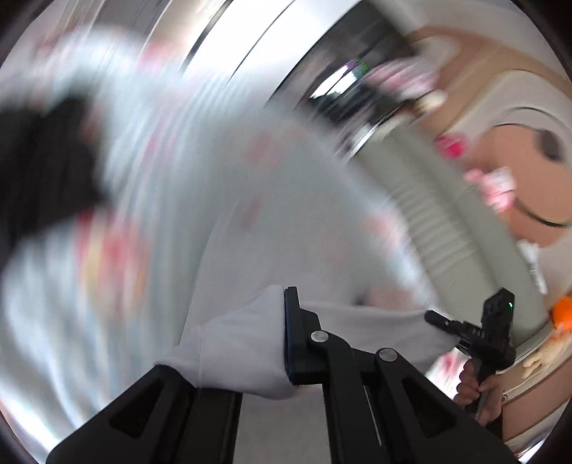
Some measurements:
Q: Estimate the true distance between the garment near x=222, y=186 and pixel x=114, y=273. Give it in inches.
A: The distance is about 12.8 inches.
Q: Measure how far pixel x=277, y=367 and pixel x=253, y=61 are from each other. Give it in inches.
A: They're about 76.3 inches apart.
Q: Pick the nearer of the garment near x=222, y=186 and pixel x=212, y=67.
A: The nearer one is the garment near x=222, y=186.
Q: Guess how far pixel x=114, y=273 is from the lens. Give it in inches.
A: It's about 9.1 inches away.
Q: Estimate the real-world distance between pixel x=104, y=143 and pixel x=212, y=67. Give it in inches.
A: Estimated: 60.9 inches.
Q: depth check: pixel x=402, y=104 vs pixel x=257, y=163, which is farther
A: The more distant is pixel x=402, y=104.
